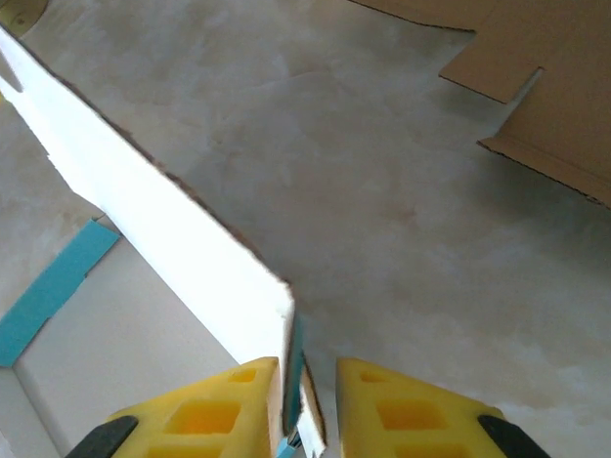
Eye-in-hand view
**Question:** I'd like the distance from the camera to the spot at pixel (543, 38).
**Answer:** 241 mm

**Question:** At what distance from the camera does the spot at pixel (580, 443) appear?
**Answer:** 177 mm

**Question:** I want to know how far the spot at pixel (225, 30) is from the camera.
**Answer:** 330 mm

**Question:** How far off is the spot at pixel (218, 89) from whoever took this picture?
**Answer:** 311 mm

